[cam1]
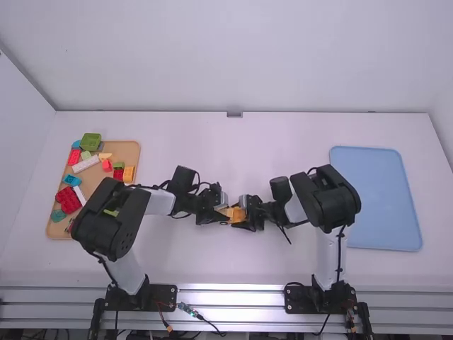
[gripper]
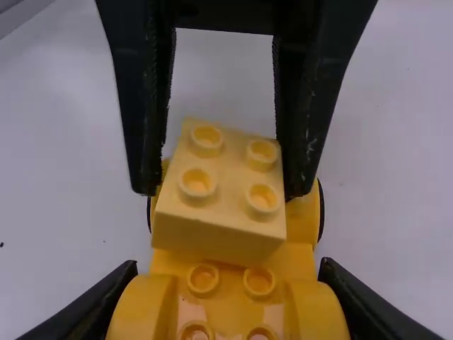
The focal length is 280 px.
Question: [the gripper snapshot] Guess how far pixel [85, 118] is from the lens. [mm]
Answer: About 172 mm.

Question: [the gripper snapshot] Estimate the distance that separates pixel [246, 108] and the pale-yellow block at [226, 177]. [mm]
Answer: About 107 mm.

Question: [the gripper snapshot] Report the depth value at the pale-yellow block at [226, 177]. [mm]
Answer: About 76 mm.

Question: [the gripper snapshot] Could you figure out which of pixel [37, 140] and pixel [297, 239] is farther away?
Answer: Pixel [37, 140].

